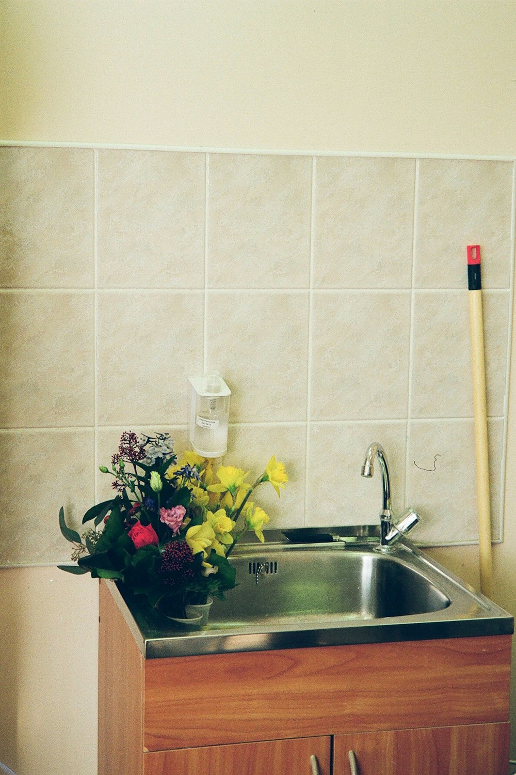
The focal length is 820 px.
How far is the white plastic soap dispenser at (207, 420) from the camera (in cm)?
158.9
